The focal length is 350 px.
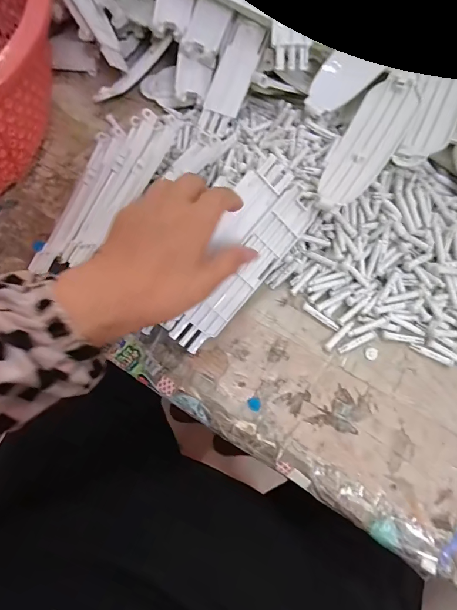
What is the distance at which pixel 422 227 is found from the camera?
1.121 feet

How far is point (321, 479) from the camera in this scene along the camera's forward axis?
0.29m

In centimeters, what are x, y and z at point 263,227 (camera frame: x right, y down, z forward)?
(3.2, -7.2, 32.9)

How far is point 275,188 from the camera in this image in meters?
0.33

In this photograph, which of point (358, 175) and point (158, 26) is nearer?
point (358, 175)

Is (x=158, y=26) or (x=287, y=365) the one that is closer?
(x=287, y=365)

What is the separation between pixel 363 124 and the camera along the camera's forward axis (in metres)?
0.35

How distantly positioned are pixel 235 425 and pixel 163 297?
0.15 meters

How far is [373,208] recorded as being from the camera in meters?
0.34

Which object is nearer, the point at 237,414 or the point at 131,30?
the point at 237,414

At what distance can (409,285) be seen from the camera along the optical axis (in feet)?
1.14

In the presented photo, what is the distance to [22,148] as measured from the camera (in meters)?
0.35

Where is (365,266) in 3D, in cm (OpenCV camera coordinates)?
(13.3, -3.7, 34.5)

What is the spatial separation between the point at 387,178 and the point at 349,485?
285 mm

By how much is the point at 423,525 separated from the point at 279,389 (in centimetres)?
15.2

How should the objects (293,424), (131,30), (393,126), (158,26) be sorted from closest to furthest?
(293,424) < (393,126) < (158,26) < (131,30)

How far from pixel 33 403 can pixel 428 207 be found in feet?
1.24

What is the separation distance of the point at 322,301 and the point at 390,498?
6.94 inches

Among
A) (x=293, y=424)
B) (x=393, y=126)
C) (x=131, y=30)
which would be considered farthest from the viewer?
(x=131, y=30)

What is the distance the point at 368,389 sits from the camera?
12.58 inches

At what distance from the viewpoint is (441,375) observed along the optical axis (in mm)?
326

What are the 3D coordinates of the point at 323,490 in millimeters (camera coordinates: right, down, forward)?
(79, 154, 294)

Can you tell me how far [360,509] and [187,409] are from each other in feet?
0.54
